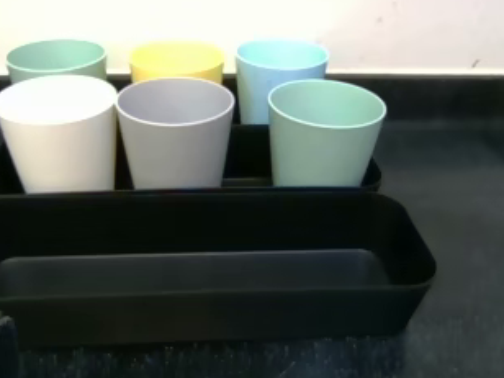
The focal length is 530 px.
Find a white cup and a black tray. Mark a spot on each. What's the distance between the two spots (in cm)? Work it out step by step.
White cup: pixel (63, 99), depth ≈ 36.0 cm
Black tray: pixel (205, 265), depth ≈ 33.2 cm
Gap across the image ≈ 14.8 cm
Depth gap = 36.0 - 33.2 = 2.8 cm
Distance = √(gap across the image² + depth gap²) = √(14.8² + 2.8²) = 15.1 cm
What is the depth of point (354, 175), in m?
0.34
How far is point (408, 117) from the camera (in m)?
0.51
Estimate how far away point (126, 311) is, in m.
0.26
